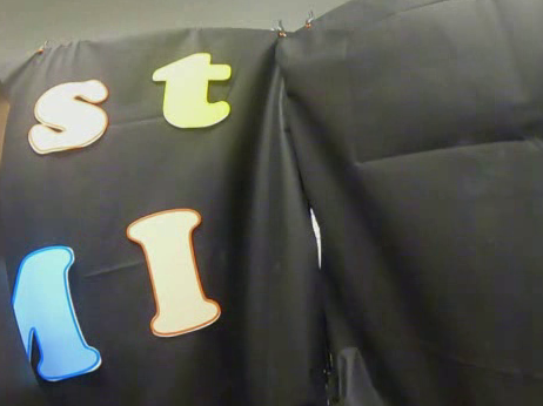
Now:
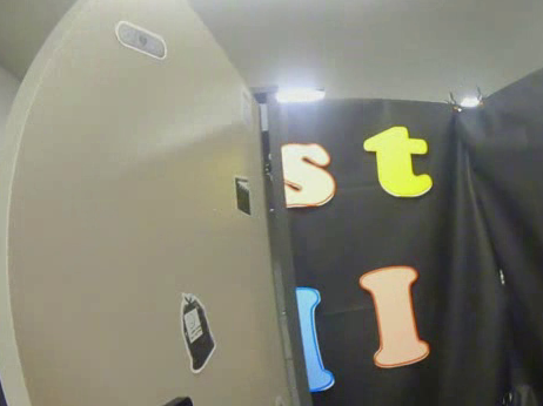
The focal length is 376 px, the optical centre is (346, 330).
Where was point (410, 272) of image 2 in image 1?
[191, 216]
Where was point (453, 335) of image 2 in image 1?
[254, 289]
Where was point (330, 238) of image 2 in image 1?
[93, 184]
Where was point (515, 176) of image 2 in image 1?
[327, 92]
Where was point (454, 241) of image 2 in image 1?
[256, 176]
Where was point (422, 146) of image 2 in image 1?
[225, 71]
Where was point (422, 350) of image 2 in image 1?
[211, 311]
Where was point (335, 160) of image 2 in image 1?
[113, 94]
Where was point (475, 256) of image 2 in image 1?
[277, 192]
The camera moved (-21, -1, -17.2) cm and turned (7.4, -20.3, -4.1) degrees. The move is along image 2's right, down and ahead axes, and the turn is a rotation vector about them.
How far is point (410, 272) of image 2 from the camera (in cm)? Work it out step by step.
Same point in image 1: (191, 216)
Lens distortion: too large to triangulate
Estimated depth ≈ 101.0 cm
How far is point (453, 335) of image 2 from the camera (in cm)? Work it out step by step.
Same point in image 1: (254, 289)
Lens distortion: too large to triangulate
Estimated depth ≈ 103.6 cm
